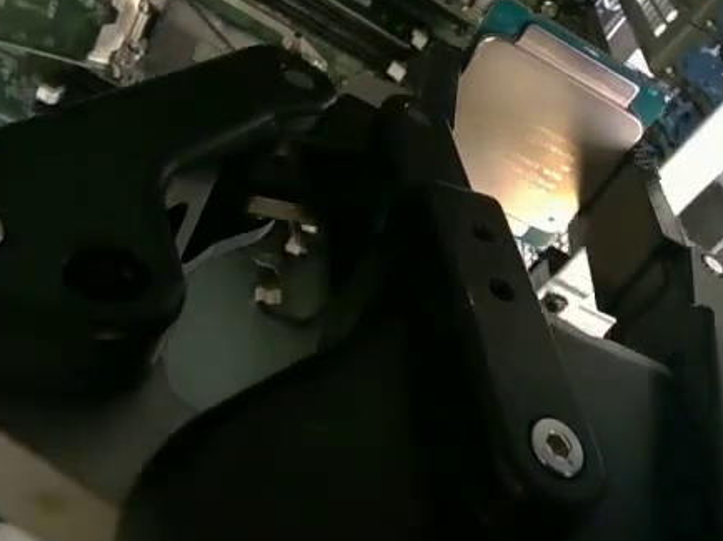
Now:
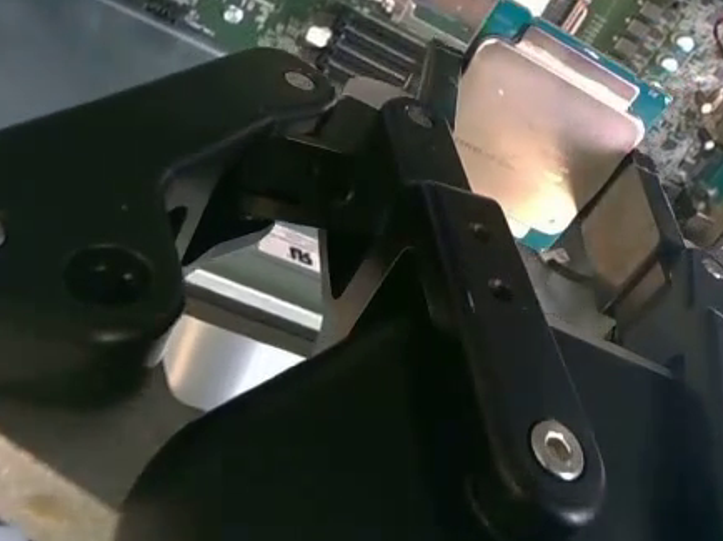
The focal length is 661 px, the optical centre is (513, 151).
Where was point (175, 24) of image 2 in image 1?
out of view
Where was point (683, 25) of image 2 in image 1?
hidden
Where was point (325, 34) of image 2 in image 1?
[55, 92]
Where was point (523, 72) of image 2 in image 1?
moved
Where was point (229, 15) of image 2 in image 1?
out of view
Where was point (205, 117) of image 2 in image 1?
on the gripper
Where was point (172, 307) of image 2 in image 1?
on the gripper
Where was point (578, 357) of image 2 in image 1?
on the gripper
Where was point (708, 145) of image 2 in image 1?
hidden
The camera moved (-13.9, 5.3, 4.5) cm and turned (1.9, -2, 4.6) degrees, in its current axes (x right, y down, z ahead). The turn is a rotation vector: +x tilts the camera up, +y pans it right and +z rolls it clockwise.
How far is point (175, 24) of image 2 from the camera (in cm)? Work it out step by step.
Match in image 1: out of view, so can't triangulate
Depth ≈ 30.6 cm
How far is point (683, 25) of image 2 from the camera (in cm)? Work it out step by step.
Match in image 1: hidden, so can't triangulate
Depth ≈ 31.4 cm
